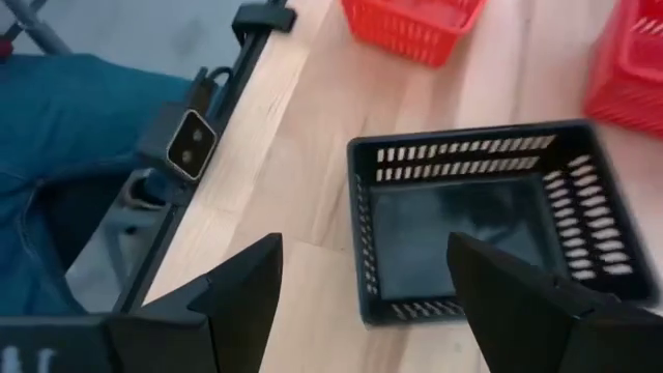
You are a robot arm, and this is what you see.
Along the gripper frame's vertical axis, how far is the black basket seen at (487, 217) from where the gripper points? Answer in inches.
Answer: Down 1.8 inches.
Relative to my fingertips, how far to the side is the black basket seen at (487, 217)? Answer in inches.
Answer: Right 3.9 inches.
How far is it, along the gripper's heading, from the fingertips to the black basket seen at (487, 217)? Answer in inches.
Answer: 4.8 inches.
